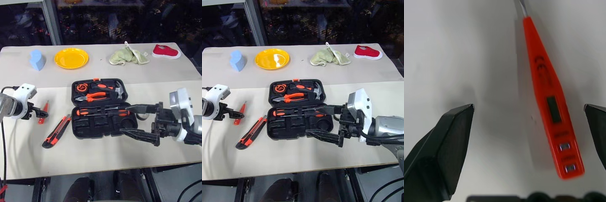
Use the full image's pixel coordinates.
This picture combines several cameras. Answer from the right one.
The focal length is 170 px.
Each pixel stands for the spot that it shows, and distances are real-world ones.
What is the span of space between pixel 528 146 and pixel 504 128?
1.8cm

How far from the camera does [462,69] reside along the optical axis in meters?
0.104

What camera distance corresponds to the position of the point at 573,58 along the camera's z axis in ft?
0.323

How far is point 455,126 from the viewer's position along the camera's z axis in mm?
75

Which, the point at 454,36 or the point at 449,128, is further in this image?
the point at 454,36

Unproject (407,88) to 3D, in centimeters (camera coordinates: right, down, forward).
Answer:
(-6.0, -0.7, 10.7)

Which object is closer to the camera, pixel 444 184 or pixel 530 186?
pixel 444 184

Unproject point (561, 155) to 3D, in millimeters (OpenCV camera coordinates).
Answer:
(34, 32, 95)

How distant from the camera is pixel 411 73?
0.105 metres

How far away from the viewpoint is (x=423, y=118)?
0.108 m

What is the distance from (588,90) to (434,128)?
0.088 metres

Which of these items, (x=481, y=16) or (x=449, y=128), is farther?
(x=481, y=16)

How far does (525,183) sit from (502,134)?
0.035 metres

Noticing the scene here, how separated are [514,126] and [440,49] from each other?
2.57 inches

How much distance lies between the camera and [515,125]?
0.102 m

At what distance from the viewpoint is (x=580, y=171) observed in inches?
3.69

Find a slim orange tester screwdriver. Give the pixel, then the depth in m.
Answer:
[550,101], 0.097 m

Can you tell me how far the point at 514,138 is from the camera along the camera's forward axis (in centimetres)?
10.3
